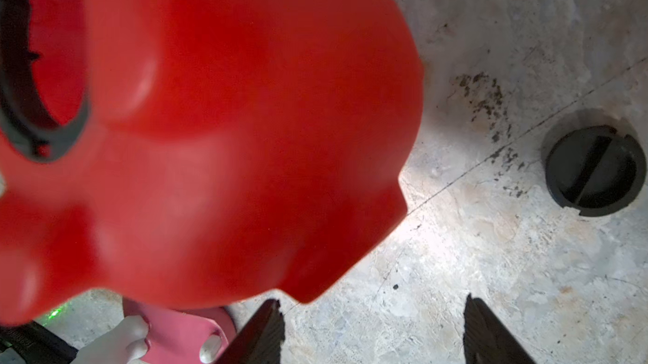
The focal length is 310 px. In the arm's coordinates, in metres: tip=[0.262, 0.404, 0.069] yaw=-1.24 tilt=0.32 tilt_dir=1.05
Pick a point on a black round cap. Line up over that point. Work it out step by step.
Black round cap: at (596, 167)
Going straight down, the gripper lands at: (393, 219)
Error right in the image: about 0.082 m
Error up in the image: about 0.031 m
Image right, in the arm's axes = (cos(yaw), sin(yaw)) = (cos(-1.24), sin(-1.24)) = (0.325, -0.946)
Image up, in the arm's axes = (-sin(yaw), cos(yaw)) = (0.946, 0.325)
Move = error right * image right + error up * image up = 0.082 * (0.325, -0.946) + 0.031 * (0.946, 0.325) = (0.056, -0.067) m
Target = tip + move = (0.262, 0.404) + (0.056, -0.067) = (0.318, 0.337) m
Distance to move = sqrt(0.056^2 + (-0.067)^2) = 0.087 m
Lined up before moving (within 0.02 m)? 0.087 >= 0.02, so no
